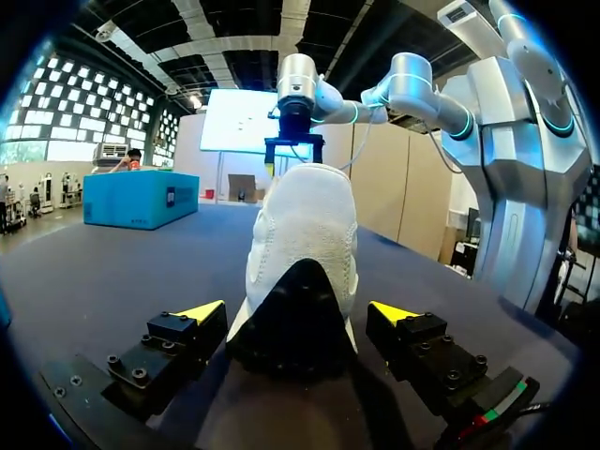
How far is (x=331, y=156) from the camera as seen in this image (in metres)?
2.129

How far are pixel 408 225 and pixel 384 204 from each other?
18.98 inches

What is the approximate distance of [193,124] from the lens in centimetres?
200.8

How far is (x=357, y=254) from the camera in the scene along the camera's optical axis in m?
0.380

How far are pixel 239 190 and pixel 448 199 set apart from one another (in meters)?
2.870

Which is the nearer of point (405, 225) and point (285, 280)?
point (285, 280)

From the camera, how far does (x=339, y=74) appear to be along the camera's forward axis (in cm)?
381.9

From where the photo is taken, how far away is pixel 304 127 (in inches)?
16.14

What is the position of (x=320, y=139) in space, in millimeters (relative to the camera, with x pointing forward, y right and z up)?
(406, 48, 200)

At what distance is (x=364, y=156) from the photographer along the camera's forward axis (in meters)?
2.153

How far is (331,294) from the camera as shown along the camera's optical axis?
9.0 centimetres

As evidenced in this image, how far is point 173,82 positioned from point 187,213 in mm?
6070

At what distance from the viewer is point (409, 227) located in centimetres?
239.5

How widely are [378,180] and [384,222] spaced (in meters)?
0.542

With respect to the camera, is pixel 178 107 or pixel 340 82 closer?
pixel 340 82

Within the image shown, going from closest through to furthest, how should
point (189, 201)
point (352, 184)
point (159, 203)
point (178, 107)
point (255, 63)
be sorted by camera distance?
1. point (159, 203)
2. point (189, 201)
3. point (352, 184)
4. point (255, 63)
5. point (178, 107)

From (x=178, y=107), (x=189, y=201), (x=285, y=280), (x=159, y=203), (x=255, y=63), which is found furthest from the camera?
(x=178, y=107)

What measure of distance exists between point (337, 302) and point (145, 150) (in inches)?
278.00

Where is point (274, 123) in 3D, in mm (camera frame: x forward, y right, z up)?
(1658, -225, 995)

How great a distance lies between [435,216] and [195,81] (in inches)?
259.31

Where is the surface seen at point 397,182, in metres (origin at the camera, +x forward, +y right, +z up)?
(2.252, 1.255, 0.602)

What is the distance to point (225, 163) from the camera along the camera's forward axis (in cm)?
197.0

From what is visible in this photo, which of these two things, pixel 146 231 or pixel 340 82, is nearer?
pixel 146 231
